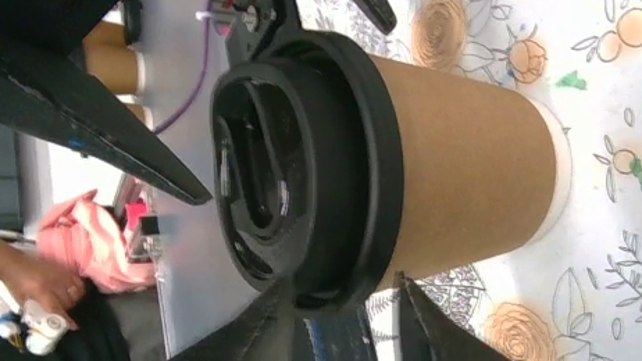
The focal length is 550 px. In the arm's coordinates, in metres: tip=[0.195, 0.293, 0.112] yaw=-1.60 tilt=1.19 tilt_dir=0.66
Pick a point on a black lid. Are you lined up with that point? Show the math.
Black lid: at (309, 157)
Going straight down, the gripper lands at: (342, 290)
Offset right in the image ≈ 0.003 m
Offset up in the image ≈ 0.036 m
Image right, in the arm's axes = (cos(yaw), sin(yaw)) = (cos(-1.60), sin(-1.60)) = (-0.029, -1.000)
Image up, in the arm's axes = (-sin(yaw), cos(yaw)) = (1.000, -0.029)
Move = offset right * image right + offset up * image up = 0.003 * (-0.029, -1.000) + 0.036 * (1.000, -0.029) = (0.036, -0.004) m
Target = tip + move = (0.195, 0.293) + (0.036, -0.004) = (0.231, 0.289) m
Length of the move = sqrt(0.036^2 + (-0.004)^2) = 0.036 m
Lined up (within 0.02 m)? 0.036 >= 0.02, so no
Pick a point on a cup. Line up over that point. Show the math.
Cup: at (367, 168)
Going straight down, the gripper lands at: (342, 290)
Offset right in the image ≈ 0.007 m
Offset up in the image ≈ 0.033 m
Image right, in the arm's axes = (cos(yaw), sin(yaw)) = (cos(-1.60), sin(-1.60)) = (-0.029, -1.000)
Image up, in the arm's axes = (-sin(yaw), cos(yaw)) = (1.000, -0.029)
Move = offset right * image right + offset up * image up = 0.007 * (-0.029, -1.000) + 0.033 * (1.000, -0.029) = (0.033, -0.008) m
Target = tip + move = (0.195, 0.293) + (0.033, -0.008) = (0.228, 0.285) m
Length of the move = sqrt(0.033^2 + (-0.008)^2) = 0.034 m
Lined up before moving (within 0.02 m)? 0.034 >= 0.02, so no
